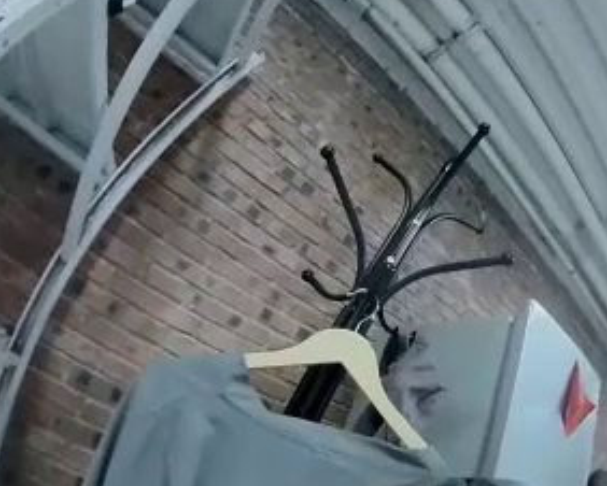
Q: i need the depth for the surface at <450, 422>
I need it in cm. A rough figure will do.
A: Roughly 54 centimeters.
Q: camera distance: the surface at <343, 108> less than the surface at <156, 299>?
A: no
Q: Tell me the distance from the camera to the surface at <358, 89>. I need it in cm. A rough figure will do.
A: I'd say 136 centimeters.
